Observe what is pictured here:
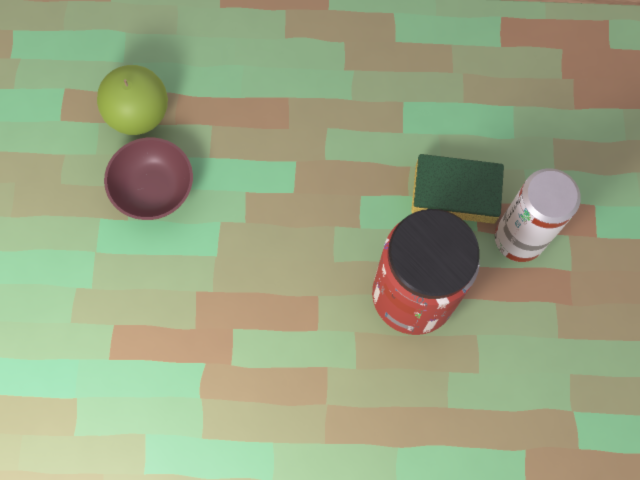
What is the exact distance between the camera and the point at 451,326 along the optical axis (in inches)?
36.98

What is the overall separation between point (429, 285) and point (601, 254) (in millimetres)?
264

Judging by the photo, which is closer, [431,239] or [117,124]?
[431,239]

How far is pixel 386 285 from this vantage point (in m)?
0.84

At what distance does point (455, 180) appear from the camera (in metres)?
0.96

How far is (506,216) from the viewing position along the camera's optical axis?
91.0 cm

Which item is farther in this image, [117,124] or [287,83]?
[287,83]

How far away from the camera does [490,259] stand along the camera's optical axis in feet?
3.15

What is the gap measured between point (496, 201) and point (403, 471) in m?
0.29

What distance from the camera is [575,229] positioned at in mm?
973

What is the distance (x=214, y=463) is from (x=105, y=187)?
29.6cm

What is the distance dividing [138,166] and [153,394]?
23.9cm

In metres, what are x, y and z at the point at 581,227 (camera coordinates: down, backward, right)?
(-0.013, -0.974, 0.273)

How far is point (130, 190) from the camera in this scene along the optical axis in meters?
0.97

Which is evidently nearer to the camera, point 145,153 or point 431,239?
point 431,239

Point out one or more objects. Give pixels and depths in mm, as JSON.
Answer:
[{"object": "can", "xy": [537, 214], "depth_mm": 837}, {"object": "sponge", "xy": [459, 187], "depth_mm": 955}]

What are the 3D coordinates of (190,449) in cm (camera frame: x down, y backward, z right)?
(20.2, -89.8, -12.5)

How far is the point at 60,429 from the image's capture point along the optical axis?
901 millimetres
